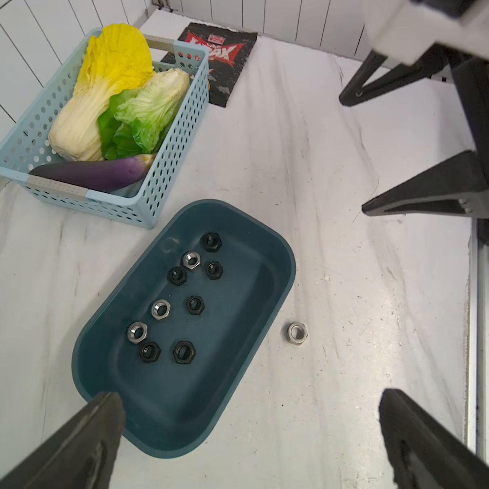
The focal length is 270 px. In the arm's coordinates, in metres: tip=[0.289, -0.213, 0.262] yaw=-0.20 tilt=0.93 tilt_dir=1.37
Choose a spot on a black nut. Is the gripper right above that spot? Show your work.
Black nut: pixel (183, 352)
Spot straight below the gripper: (237, 392)
Gap right in the image ≈ -0.064 m
Gap up in the image ≈ 0.040 m
Image right, in the arm's axes = (cos(yaw), sin(yaw)) = (cos(-0.20), sin(-0.20)) = (0.980, -0.199)
Image up, in the arm's axes = (-sin(yaw), cos(yaw)) = (0.199, 0.980)
Move = gap right * image right + gap up * image up = -0.064 * (0.980, -0.199) + 0.040 * (0.199, 0.980) = (-0.055, 0.052) m
Goal = tip + move = (0.289, -0.213) + (-0.055, 0.052) = (0.234, -0.161) m
Length of the move = sqrt((-0.055)^2 + 0.052^2) = 0.076 m
Lined up (within 0.02 m)? 0.076 >= 0.02, so no
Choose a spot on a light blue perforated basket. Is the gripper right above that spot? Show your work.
Light blue perforated basket: pixel (132, 206)
Spot straight below the gripper: (237, 392)
Gap right in the image ≈ -0.128 m
Gap up in the image ≈ 0.189 m
Image right, in the arm's axes = (cos(yaw), sin(yaw)) = (cos(-0.20), sin(-0.20)) = (0.980, -0.199)
Image up, in the arm's axes = (-sin(yaw), cos(yaw)) = (0.199, 0.980)
Move = gap right * image right + gap up * image up = -0.128 * (0.980, -0.199) + 0.189 * (0.199, 0.980) = (-0.088, 0.211) m
Goal = tip + move = (0.289, -0.213) + (-0.088, 0.211) = (0.201, -0.002) m
Length of the move = sqrt((-0.088)^2 + 0.211^2) = 0.229 m
Lined up (within 0.02 m)? 0.229 >= 0.02, so no
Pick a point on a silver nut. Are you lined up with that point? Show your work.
Silver nut: pixel (159, 311)
Spot straight below the gripper: (237, 392)
Gap right in the image ≈ -0.099 m
Gap up in the image ≈ 0.085 m
Image right, in the arm's axes = (cos(yaw), sin(yaw)) = (cos(-0.20), sin(-0.20)) = (0.980, -0.199)
Image up, in the arm's axes = (-sin(yaw), cos(yaw)) = (0.199, 0.980)
Move = gap right * image right + gap up * image up = -0.099 * (0.980, -0.199) + 0.085 * (0.199, 0.980) = (-0.080, 0.103) m
Goal = tip + move = (0.289, -0.213) + (-0.080, 0.103) = (0.209, -0.110) m
Length of the move = sqrt((-0.080)^2 + 0.103^2) = 0.130 m
Lined up (within 0.02 m)? 0.130 >= 0.02, so no
